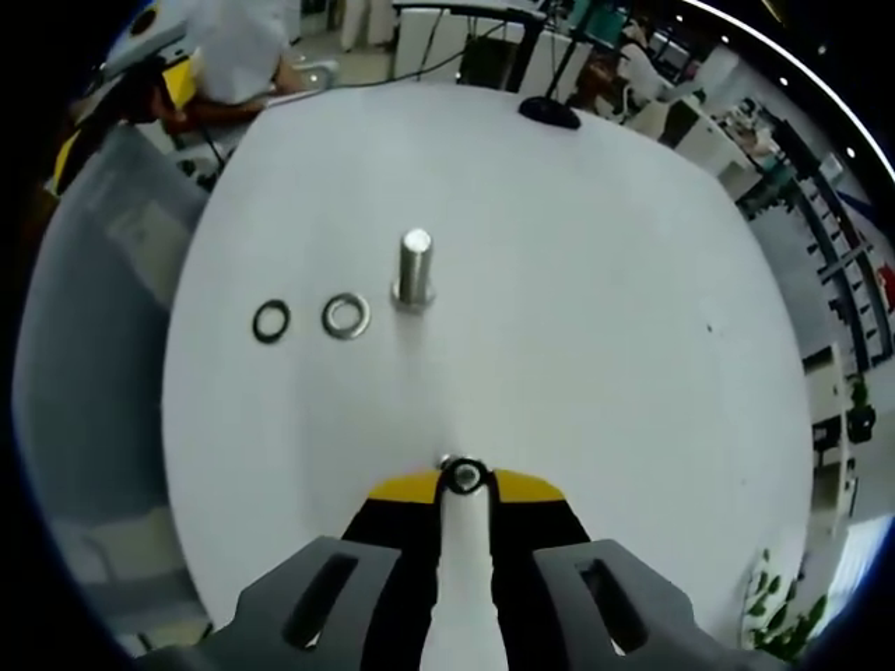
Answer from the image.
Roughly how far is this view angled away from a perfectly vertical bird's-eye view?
Approximately 22 deg.

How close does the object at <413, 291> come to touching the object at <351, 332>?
Approximately 2 cm.

